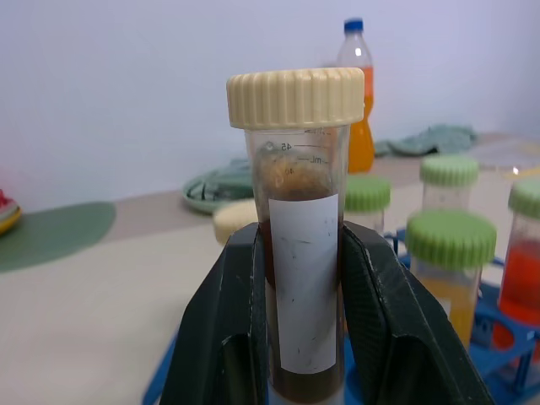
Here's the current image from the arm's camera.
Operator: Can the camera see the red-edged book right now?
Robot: No
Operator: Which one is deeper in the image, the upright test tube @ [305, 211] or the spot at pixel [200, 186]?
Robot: spot at pixel [200, 186]
